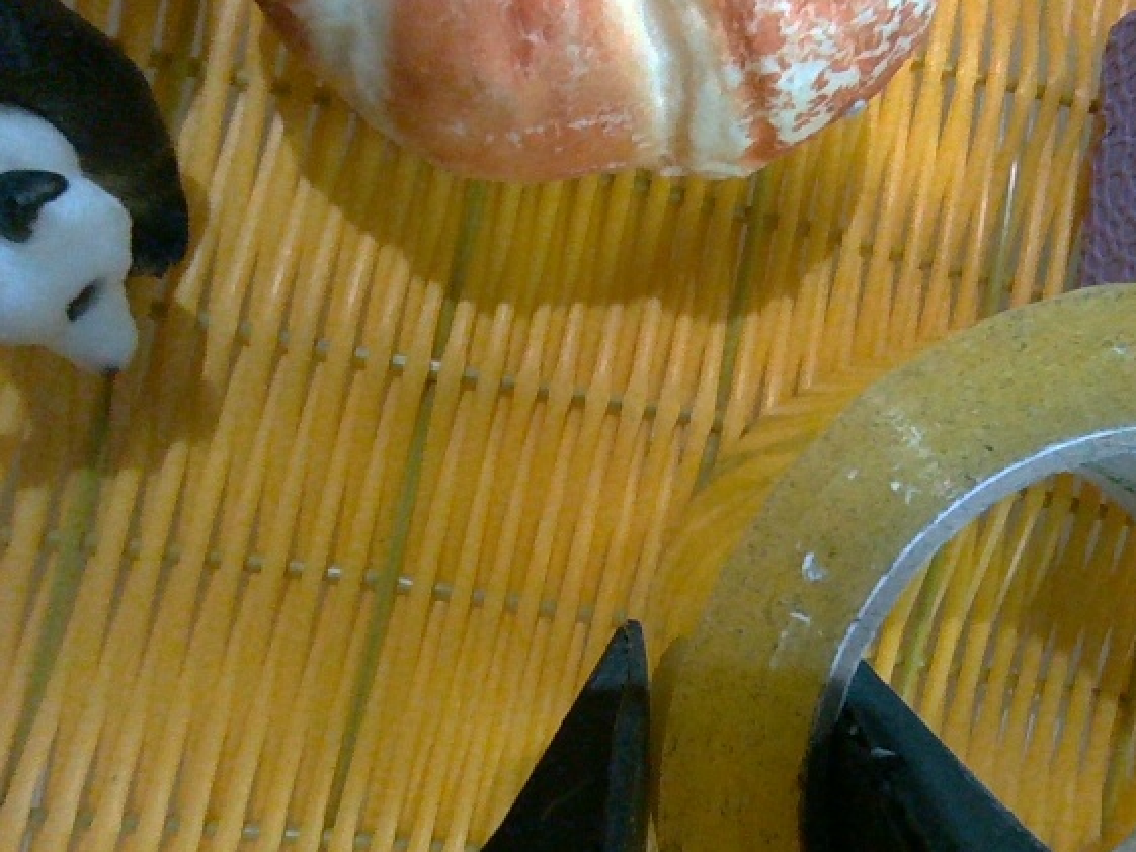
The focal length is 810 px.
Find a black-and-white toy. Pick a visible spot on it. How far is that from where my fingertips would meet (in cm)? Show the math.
Where the fingertips would meet: at (716, 653), depth ≈ 10.2 cm
Black-and-white toy: at (61, 211), depth ≈ 8.7 cm
Ahead = object depth - fingertip depth = 8.7 - 10.2 = -1.5 cm
Right of the fingertips ≈ -7.2 cm
Down from the fingertips ≈ -5.1 cm
Distance = √(ahead² + right² + down²) = √((-1.5)² + (-7.2)² + (-5.1)²) = 8.9 cm
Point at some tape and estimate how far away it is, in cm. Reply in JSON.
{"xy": [891, 442], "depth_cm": 8.0}
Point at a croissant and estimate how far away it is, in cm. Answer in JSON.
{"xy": [610, 55], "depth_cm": 8.9}
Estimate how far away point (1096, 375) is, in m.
0.082
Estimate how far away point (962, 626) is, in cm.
14.1
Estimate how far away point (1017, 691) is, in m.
0.142
